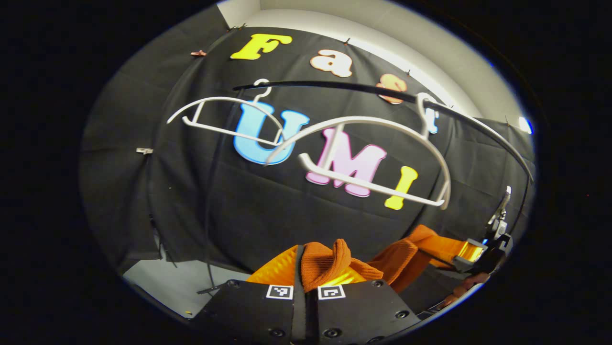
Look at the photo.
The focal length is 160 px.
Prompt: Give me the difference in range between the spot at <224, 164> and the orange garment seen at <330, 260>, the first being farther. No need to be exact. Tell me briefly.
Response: 553 mm behind.

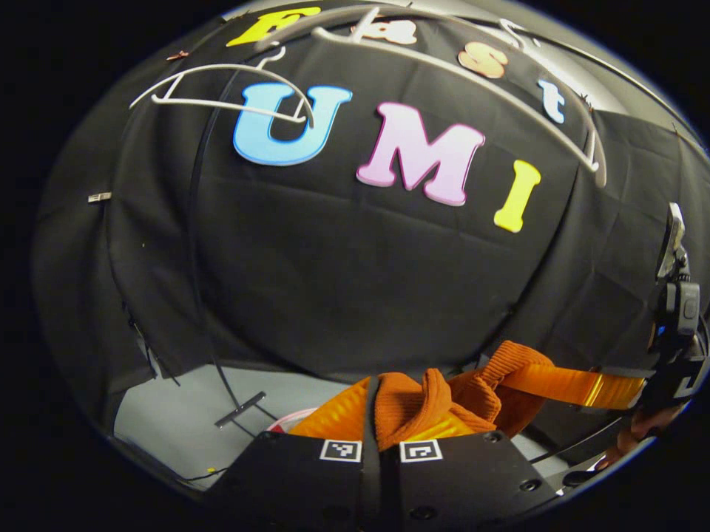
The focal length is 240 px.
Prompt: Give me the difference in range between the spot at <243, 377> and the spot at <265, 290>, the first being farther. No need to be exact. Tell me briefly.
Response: 197 mm behind.

